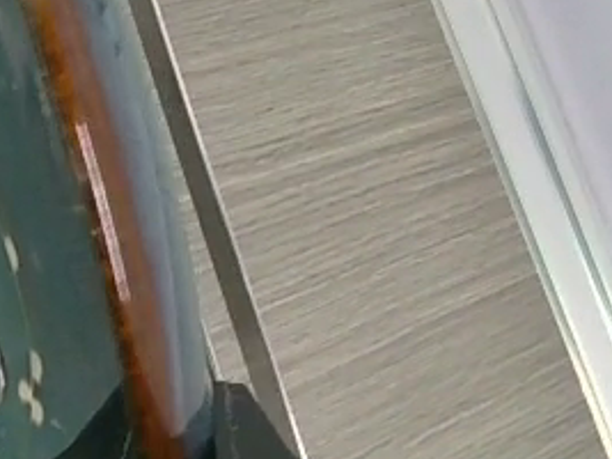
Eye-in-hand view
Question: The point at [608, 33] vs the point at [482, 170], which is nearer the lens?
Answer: The point at [482, 170].

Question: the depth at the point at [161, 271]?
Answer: Around 10.6 centimetres.

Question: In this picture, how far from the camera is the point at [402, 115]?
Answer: Around 39.2 centimetres.

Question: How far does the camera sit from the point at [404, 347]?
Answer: Around 36.5 centimetres.

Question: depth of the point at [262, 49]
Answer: Around 36.8 centimetres.

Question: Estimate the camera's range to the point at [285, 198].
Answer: Around 35.5 centimetres.

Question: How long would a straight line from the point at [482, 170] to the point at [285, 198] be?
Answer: Around 9.9 centimetres.

